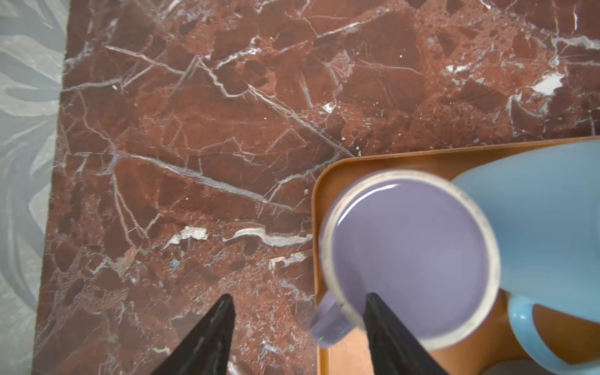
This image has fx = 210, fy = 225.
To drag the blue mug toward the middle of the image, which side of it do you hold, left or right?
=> Left
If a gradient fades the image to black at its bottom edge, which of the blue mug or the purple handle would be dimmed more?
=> The purple handle
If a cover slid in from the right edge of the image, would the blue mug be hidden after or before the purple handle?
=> Before
